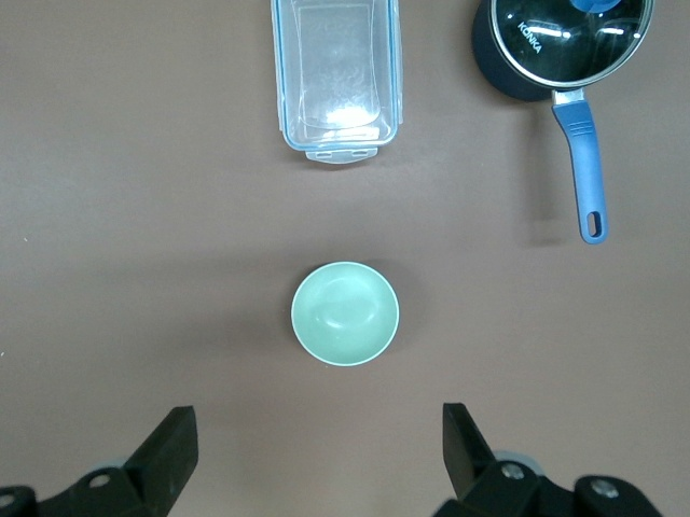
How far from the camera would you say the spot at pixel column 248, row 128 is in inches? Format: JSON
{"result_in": 21.4}
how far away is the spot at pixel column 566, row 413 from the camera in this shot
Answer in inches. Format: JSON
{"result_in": 23.6}
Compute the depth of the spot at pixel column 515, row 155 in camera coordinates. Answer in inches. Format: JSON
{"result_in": 21.6}
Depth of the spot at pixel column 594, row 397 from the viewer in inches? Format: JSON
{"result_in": 23.5}
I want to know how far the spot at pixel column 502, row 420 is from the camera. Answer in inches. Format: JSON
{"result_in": 23.6}
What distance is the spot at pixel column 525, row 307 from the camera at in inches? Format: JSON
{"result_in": 22.7}
